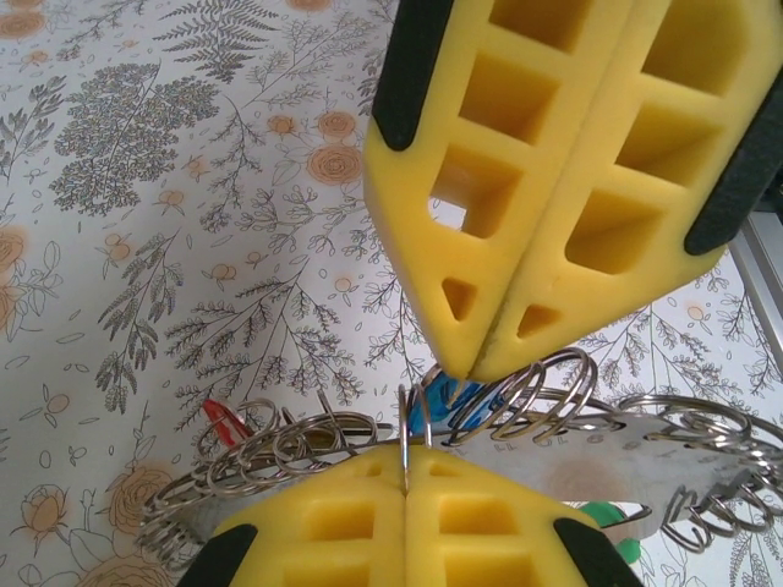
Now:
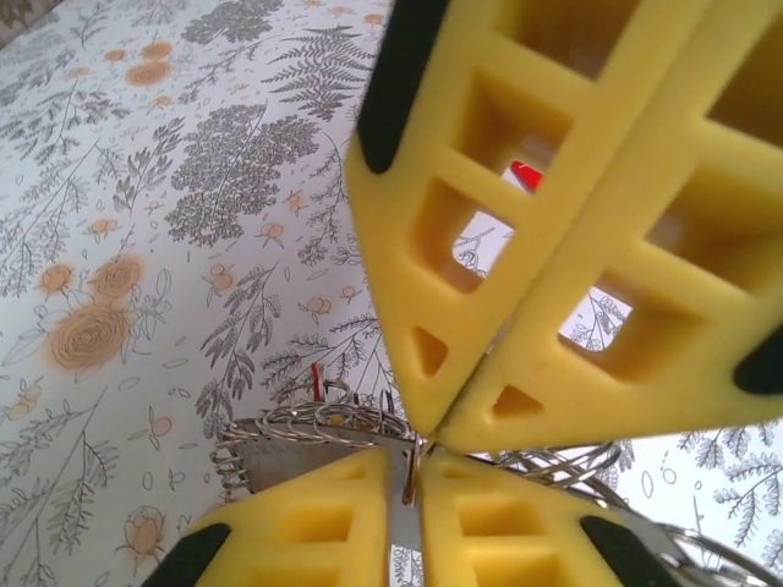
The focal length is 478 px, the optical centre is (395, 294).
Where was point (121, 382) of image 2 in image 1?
[9, 361]
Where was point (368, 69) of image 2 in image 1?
[271, 29]
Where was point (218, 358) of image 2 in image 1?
[118, 331]
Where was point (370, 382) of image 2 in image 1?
[277, 345]
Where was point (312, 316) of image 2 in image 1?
[217, 282]
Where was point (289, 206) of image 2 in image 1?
[189, 171]
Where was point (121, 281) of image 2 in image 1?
[2, 256]
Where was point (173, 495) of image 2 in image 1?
[74, 471]
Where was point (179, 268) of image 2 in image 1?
[69, 239]
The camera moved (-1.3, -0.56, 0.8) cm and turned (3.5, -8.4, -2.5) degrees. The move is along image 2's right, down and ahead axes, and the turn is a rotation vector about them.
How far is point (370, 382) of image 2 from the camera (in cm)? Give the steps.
In image 1: (277, 345)
Lens distortion: small
Corrected for the turn = (277, 345) rotated by (-3.5, 8.4, 2.5) degrees = (346, 370)
Disparity in x = 346 - 370 = -24 px
Pixels from centre = 346 - 395 = -49 px
Depth = (focal length * move right - pixels from centre * move ahead) / disparity = (478 * (-1.3) - (-49) * 0.8) / (-24) = (-621.4 - (-39.2)) / (-24) = -582.2 / (-24) = 24.3 cm
